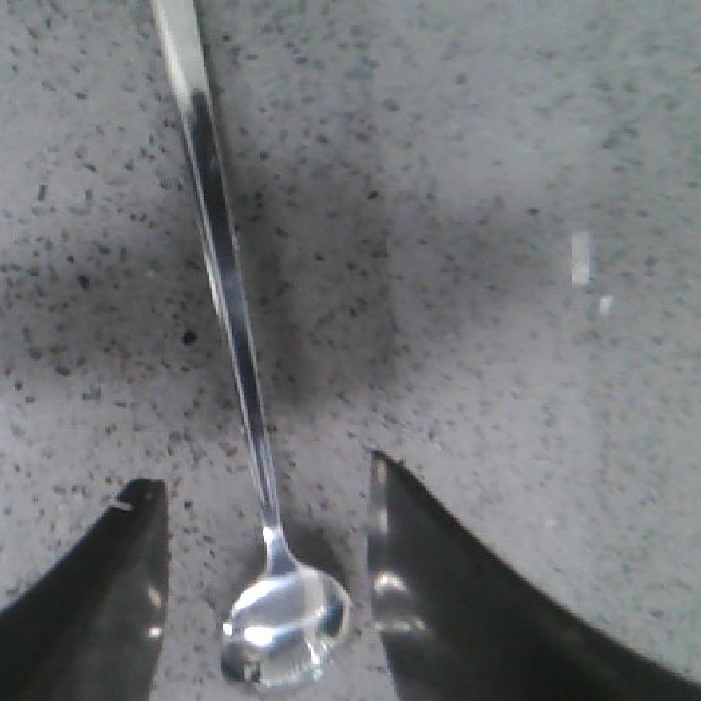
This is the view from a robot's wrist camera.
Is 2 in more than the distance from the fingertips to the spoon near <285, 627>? No
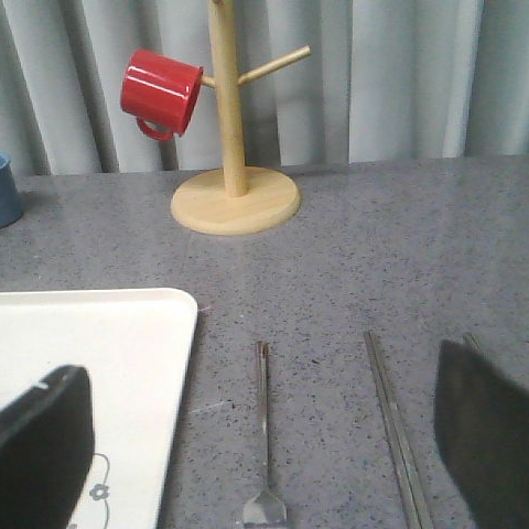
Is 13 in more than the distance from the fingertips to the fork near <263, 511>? Yes
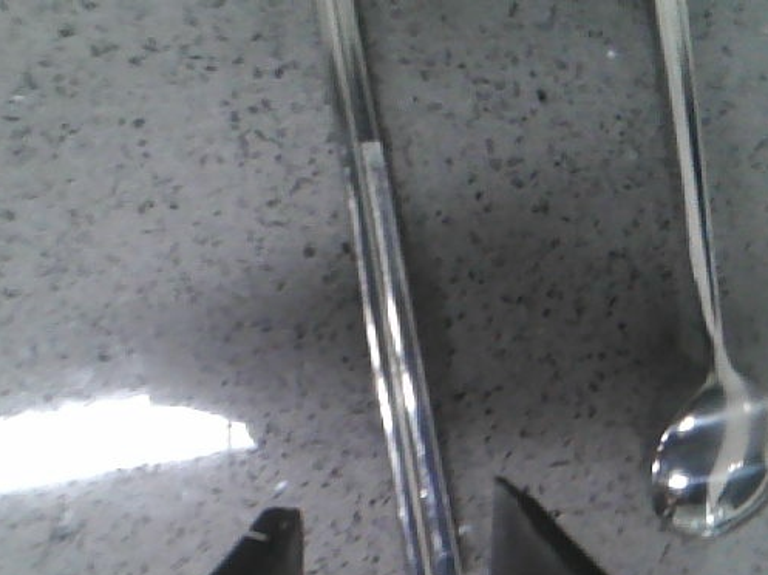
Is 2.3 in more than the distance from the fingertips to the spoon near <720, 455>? No
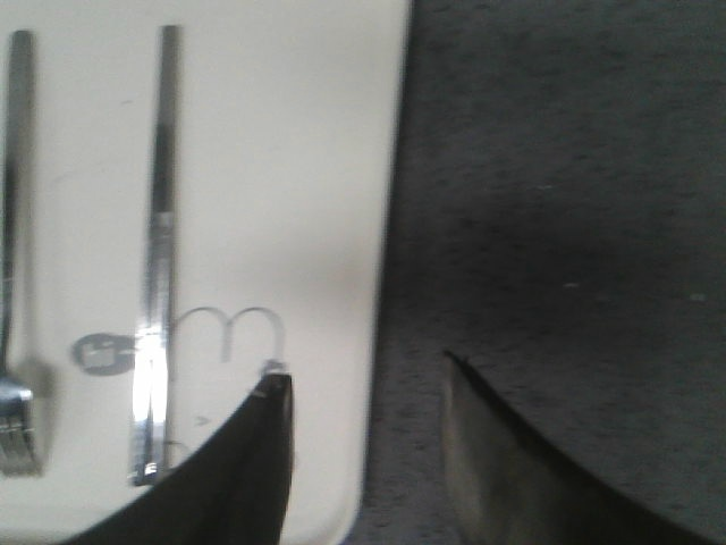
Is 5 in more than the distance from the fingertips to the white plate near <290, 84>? No
